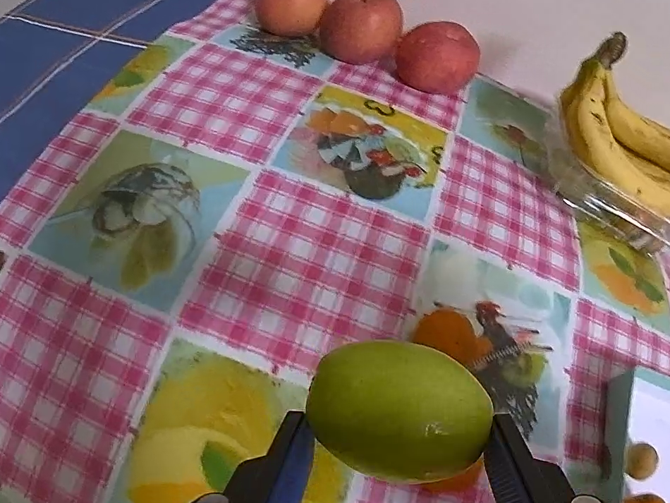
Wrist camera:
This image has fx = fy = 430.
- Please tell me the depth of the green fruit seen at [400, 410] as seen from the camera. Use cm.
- The green fruit seen at [400, 410] appears at a camera distance of 9.8 cm.
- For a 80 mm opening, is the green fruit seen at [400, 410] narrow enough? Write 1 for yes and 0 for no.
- 1
